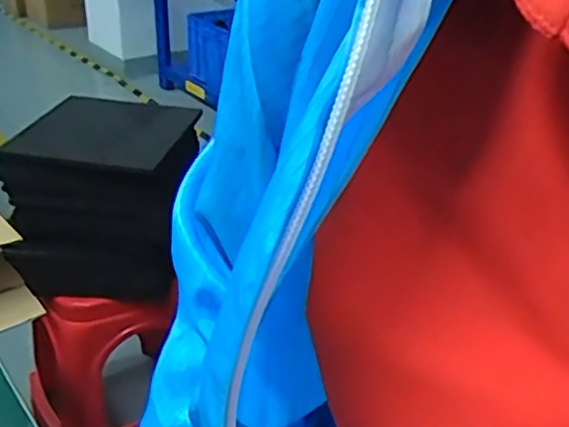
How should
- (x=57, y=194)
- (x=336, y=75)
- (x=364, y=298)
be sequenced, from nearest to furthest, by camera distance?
(x=364, y=298)
(x=336, y=75)
(x=57, y=194)

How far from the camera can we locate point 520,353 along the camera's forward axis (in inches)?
5.92

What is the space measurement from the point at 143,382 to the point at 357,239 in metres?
1.46

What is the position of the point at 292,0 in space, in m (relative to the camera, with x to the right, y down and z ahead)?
(0.003, -0.070, 0.217)

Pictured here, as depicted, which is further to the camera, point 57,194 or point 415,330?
point 57,194

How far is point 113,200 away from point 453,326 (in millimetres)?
893

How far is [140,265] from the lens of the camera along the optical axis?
1.11 metres

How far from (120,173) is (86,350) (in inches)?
14.02

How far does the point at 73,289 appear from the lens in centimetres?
108.3

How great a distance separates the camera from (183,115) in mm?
1134

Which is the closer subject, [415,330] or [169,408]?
[415,330]

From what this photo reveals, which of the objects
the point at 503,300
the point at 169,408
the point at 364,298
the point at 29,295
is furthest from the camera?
the point at 29,295

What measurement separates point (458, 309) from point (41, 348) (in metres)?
1.12

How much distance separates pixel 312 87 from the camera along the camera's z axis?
7.90 inches

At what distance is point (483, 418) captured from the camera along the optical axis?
155 mm

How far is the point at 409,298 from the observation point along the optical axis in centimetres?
16.9

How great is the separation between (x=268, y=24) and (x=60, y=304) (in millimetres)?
952

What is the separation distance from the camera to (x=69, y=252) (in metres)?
1.03

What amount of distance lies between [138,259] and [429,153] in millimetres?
975

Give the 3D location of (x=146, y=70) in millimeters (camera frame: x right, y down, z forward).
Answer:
(-582, -604, 2818)

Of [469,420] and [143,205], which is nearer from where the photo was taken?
[469,420]

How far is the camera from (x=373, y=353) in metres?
0.17

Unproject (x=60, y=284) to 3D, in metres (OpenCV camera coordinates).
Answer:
(-0.355, 0.112, 1.065)
